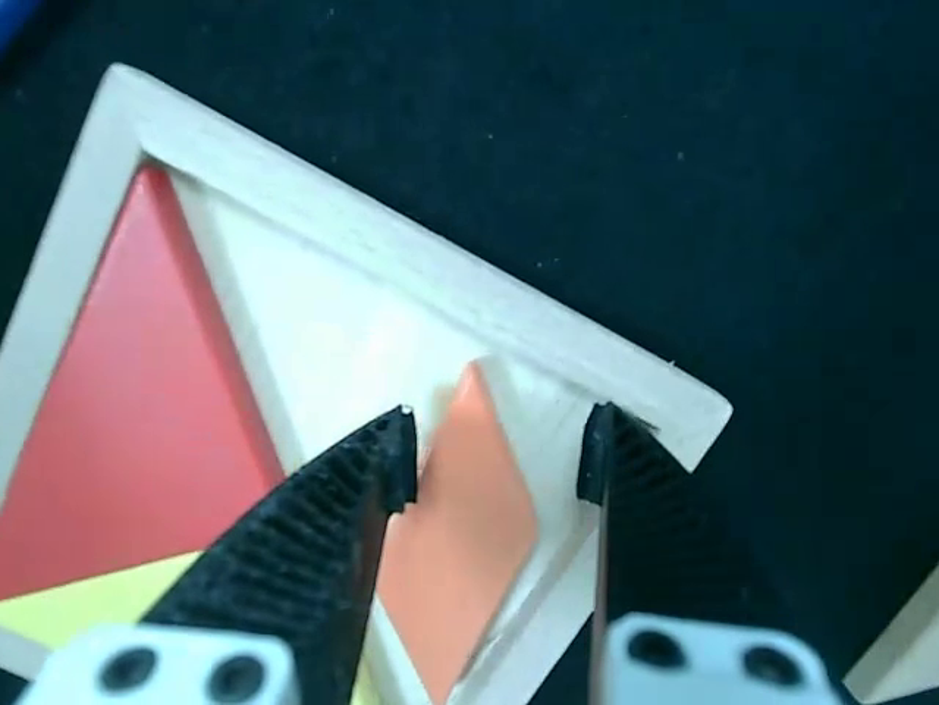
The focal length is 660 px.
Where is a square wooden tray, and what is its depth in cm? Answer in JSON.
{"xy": [374, 240], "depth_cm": 12.2}
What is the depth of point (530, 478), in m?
0.138
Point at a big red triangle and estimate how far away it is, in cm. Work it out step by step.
Pixel: (129, 388)
Edges: (53, 373), (279, 465)
Apparent span = √((279 − 53)² + (465 − 373)²) = 244 px
True span ≈ 4.5 cm
Distance = focal length × true span / apparent span = 660 × 4.5 / 244 = 12.2 cm
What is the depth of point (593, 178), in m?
0.122
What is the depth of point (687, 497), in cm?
10.3
